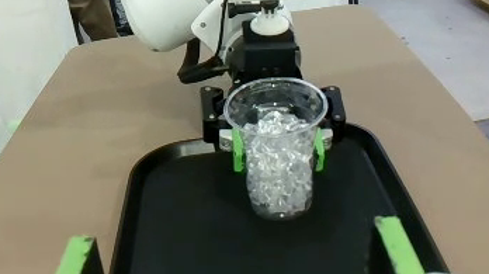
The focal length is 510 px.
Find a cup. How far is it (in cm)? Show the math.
Location: (274, 113)
Endpoints: (275, 77), (275, 218)
Size in pixels = 218 - 77 = 141 px
True size ≈ 12.2 cm
Depth = focal length * true size / size in pixels = 510 * 12.2 / 141 = 44.1 cm
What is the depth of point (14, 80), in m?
2.025
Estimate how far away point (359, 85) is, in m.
0.614
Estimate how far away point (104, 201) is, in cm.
50.3
